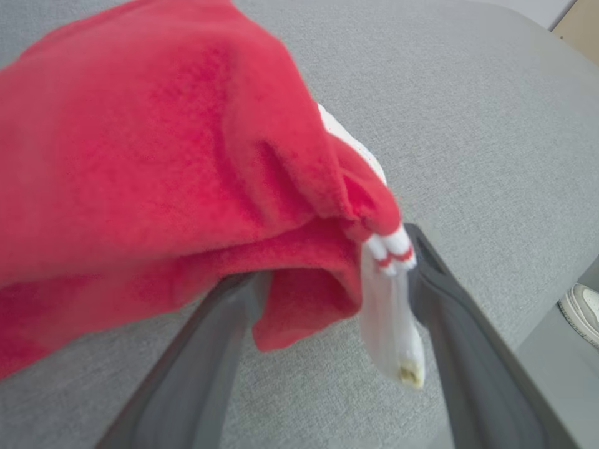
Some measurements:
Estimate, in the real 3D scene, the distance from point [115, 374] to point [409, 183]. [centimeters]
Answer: Around 20.9 cm
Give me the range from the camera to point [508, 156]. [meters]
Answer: Around 0.257 m
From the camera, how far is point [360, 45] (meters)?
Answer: Around 0.310 m
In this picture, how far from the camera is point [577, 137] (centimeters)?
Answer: Around 30.0 cm
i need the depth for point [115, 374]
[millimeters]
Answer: Around 145 mm
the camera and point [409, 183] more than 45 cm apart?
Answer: Nope
